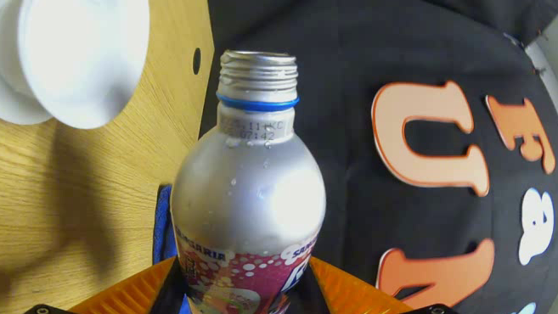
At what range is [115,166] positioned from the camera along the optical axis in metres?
0.218

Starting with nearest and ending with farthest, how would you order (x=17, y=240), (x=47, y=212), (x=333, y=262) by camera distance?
(x=17, y=240), (x=47, y=212), (x=333, y=262)

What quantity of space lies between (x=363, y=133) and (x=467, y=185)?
0.278 meters

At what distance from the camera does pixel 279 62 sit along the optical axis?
7.9 centimetres

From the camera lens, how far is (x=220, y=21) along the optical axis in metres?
0.640

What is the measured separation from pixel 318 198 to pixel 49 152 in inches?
6.57

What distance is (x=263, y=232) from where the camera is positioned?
8.2cm

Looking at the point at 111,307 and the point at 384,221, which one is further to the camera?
the point at 384,221

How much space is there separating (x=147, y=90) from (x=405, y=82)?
56.5cm

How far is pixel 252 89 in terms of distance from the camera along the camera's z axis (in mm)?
79

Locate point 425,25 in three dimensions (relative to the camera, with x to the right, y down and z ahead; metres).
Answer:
(0.470, -0.440, 0.657)

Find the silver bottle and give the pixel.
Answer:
(248,204)

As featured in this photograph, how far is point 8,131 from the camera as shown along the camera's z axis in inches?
3.85

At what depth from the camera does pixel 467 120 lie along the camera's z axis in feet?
1.809

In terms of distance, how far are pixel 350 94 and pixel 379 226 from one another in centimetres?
31.4

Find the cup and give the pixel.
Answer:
[83,34]

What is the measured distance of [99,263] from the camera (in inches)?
7.13

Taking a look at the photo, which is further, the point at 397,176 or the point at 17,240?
the point at 397,176

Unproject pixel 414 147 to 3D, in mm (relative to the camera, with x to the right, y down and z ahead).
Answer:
(287, -19, 523)
